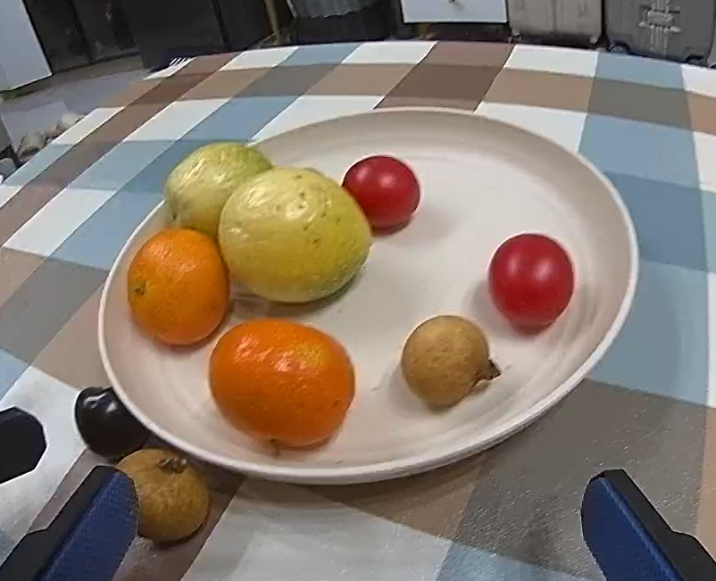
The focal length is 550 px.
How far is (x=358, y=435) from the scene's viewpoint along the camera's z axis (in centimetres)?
15.6

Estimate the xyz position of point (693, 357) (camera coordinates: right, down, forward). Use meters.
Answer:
(0.111, 0.021, 0.157)

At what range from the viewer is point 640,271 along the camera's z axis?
190mm

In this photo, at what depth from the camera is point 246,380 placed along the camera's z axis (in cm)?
13.4

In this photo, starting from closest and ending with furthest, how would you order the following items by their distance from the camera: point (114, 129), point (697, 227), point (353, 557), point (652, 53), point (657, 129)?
point (353, 557) → point (697, 227) → point (657, 129) → point (114, 129) → point (652, 53)

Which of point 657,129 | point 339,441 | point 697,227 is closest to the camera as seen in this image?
point 339,441

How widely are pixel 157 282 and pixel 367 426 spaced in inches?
3.30

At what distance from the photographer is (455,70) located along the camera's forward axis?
365 mm

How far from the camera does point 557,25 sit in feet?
5.846

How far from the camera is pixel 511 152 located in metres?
0.233

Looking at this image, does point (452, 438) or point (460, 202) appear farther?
point (460, 202)

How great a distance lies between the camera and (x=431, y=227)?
22.2 centimetres

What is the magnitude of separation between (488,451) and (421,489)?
0.074ft

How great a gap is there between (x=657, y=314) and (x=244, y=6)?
281.9cm

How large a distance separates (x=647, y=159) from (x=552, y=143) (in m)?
0.071

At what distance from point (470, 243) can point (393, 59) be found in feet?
0.838

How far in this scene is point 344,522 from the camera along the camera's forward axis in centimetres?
14.1

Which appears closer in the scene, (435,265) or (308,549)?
(308,549)

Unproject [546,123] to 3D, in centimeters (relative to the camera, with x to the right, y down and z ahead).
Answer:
(10.5, -9.4, 28.4)

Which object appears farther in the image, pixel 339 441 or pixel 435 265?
pixel 435 265

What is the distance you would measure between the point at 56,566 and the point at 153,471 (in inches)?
2.58

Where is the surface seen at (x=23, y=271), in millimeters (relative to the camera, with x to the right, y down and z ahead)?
(-198, -14, 281)

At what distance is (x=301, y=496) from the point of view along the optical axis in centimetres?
14.9
